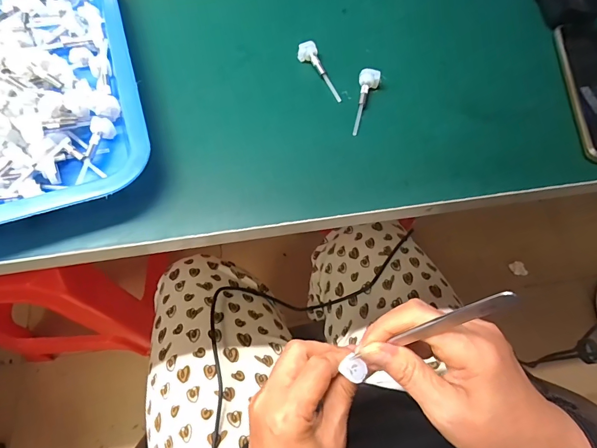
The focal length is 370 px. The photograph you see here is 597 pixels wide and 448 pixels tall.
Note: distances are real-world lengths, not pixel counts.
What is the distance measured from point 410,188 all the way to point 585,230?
0.98 m

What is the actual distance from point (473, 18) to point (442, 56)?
6.7cm

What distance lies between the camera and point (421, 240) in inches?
41.77

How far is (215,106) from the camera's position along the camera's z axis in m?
0.32

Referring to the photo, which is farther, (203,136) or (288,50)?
(288,50)

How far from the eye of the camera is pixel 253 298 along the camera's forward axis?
0.53m

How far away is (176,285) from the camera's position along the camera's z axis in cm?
52.3

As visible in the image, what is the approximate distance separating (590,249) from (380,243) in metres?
0.81

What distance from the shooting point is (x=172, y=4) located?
383 millimetres

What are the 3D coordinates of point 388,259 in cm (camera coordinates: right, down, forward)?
(12.9, 5.0, 52.5)

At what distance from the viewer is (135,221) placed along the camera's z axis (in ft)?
0.89

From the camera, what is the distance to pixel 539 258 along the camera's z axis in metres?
1.04

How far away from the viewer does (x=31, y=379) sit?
34.68 inches

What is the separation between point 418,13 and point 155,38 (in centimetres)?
27.0

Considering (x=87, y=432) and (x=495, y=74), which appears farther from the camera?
(x=87, y=432)

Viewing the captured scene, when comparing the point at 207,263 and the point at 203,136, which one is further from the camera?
the point at 207,263

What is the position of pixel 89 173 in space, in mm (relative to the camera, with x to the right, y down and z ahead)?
(-158, -39, 278)

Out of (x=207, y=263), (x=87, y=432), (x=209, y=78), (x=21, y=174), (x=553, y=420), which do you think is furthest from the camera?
(x=87, y=432)

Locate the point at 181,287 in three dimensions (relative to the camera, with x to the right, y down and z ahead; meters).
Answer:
(-0.165, 0.090, 0.518)

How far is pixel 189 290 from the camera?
1.678 ft

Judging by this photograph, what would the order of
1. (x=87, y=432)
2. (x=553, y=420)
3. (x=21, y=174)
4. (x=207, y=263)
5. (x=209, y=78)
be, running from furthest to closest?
(x=87, y=432) > (x=207, y=263) > (x=209, y=78) > (x=21, y=174) > (x=553, y=420)

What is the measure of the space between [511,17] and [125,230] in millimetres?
426

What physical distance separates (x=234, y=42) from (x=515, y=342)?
1015 millimetres
